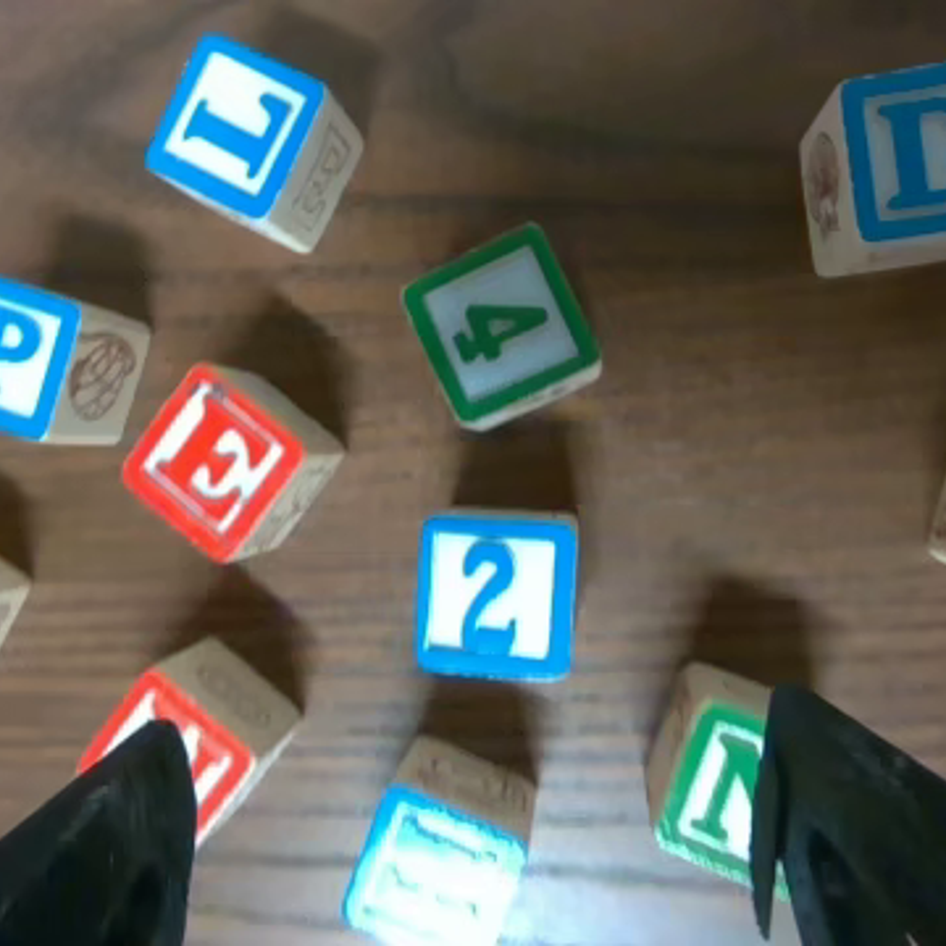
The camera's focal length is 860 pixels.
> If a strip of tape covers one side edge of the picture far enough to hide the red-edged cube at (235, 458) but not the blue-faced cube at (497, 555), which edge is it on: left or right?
left
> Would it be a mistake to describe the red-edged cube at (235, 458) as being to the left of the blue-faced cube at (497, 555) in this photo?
no
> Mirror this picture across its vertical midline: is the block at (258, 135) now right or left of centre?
right
